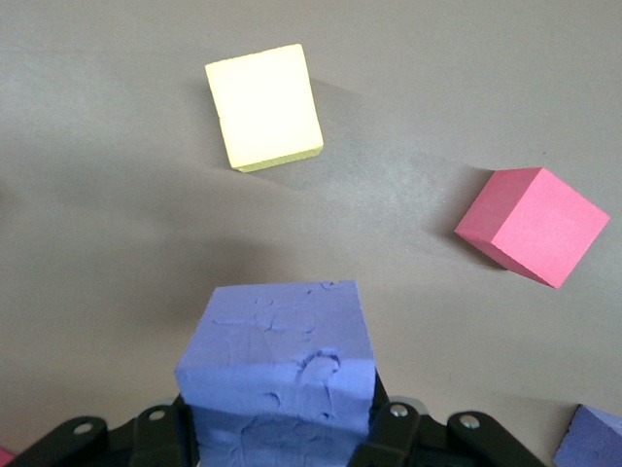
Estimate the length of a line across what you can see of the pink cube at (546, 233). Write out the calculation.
True span ≈ 8.0 cm
Edge pixels: (483, 189), (581, 257)
Span in pixels = √((581 - 483)² + (257 - 189)²) = 119 px
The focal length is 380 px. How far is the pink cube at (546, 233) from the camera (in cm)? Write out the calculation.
Depth = focal length · true span / span in pixels = 380 · 8.0 / 119 = 25.5 cm
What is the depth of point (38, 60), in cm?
27.0
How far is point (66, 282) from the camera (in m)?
0.290
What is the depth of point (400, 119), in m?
0.289
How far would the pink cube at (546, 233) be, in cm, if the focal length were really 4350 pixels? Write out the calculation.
Depth = focal length · true span / span in pixels = 4350 · 8.0 / 119 = 292.4 cm
